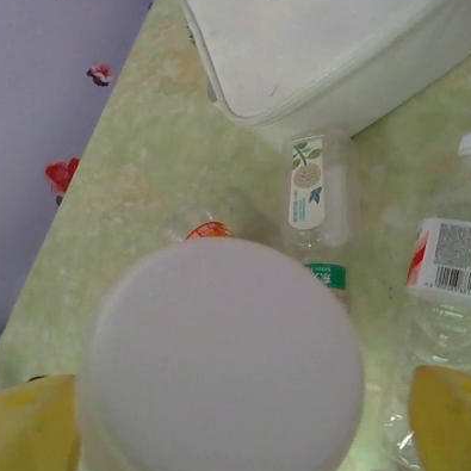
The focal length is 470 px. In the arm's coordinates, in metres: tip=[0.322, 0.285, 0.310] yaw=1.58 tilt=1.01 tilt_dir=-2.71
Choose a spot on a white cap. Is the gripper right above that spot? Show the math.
White cap: pixel (223, 360)
Where the gripper would land: (246, 393)
Error right in the picture ~ 0.008 m (measured parallel to the ground, though from here the point appears left of the landing spot)
Error up in the picture ~ 0.004 m
Picture right, in the arm's axes = (cos(yaw), sin(yaw)) = (cos(1.58), sin(1.58)) = (-0.009, 1.000)
Picture up, in the arm's axes = (-sin(yaw), cos(yaw)) = (-1.000, -0.009)
Move = error right * picture right + error up * picture up = 0.008 * (-0.009, 1.000) + 0.004 * (-1.000, -0.009) = (-0.004, 0.008) m
New position = tip + move = (0.322, 0.285) + (-0.004, 0.008) = (0.318, 0.293) m
Distance to move = sqrt((-0.004)**2 + 0.008**2) = 0.009 m
Lined up (within 0.02 m)? 0.009 < 0.02, so yes
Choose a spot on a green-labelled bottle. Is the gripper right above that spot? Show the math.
Green-labelled bottle: pixel (318, 199)
Where the gripper would land: (246, 393)
Error right in the picture ~ -0.078 m (measured parallel to the ground, though from here the point appears right of the landing spot)
Error up in the picture ~ 0.162 m
Picture right, in the arm's axes = (cos(yaw), sin(yaw)) = (cos(1.58), sin(1.58)) = (-0.009, 1.000)
Picture up, in the arm's axes = (-sin(yaw), cos(yaw)) = (-1.000, -0.009)
Move = error right * picture right + error up * picture up = -0.078 * (-0.009, 1.000) + 0.162 * (-1.000, -0.009) = (-0.161, -0.079) m
New position = tip + move = (0.322, 0.285) + (-0.161, -0.079) = (0.161, 0.206) m
Distance to move = sqrt((-0.161)**2 + (-0.079)**2) = 0.179 m
Lined up (within 0.02 m)? 0.179 >= 0.02, so no
